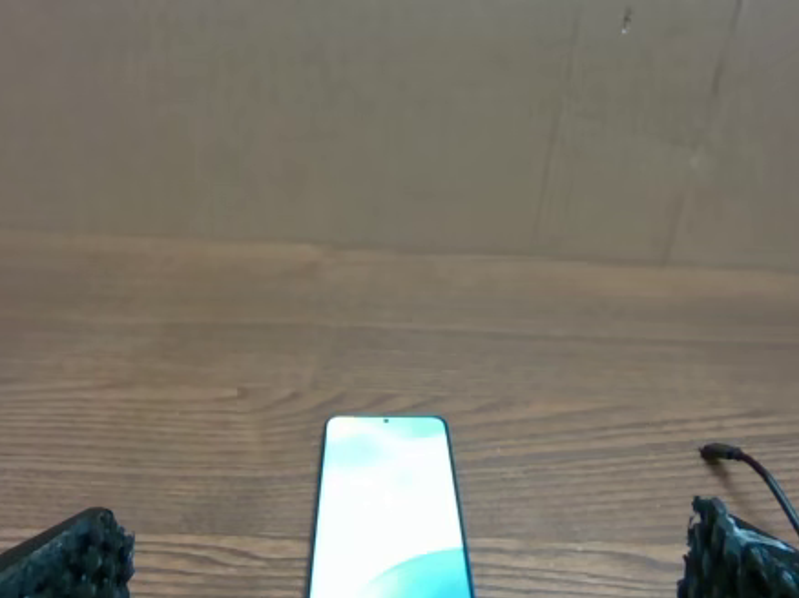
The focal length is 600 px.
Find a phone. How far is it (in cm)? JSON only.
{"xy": [389, 584], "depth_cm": 26.8}
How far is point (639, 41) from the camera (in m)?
0.538
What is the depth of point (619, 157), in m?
0.589
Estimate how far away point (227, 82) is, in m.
0.545
